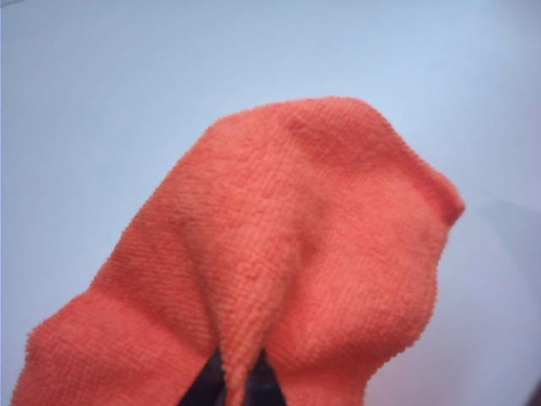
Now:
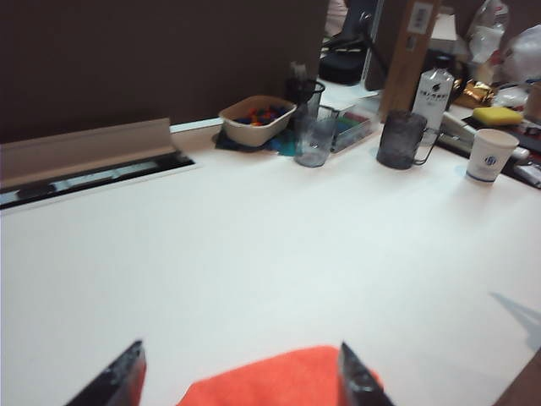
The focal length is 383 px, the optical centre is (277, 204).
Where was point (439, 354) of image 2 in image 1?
[528, 204]
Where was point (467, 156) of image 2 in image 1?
out of view
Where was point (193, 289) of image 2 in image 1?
[156, 140]
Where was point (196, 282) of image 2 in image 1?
[159, 130]
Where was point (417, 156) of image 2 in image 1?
out of view
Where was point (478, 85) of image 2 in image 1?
out of view
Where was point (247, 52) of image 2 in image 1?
out of view
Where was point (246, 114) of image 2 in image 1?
out of view
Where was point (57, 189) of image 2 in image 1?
out of view
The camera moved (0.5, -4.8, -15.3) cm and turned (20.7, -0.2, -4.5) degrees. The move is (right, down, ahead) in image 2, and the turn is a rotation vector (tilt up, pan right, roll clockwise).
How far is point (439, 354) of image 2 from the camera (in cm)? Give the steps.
Match in image 1: (528, 204)
Lens distortion: small
Corrected for the turn = (528, 204) rotated by (-20.7, 0.2, 4.5) degrees = (543, 371)
Parallax in x = 543 - 439 = 104 px
Pixels from centre = 543 - 277 = 266 px
Depth = (focal length * move right - pixels from centre * move ahead) / parallax = (383 * 0.5 - 266 * (-15.3)) / 104 = (191.5 - (-4069.8)) / 104 = 4261.3 / 104 = 41.0 cm
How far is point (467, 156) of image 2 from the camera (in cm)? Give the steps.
Match in image 1: out of view, so can't triangulate
Depth by eye: about 83.6 cm
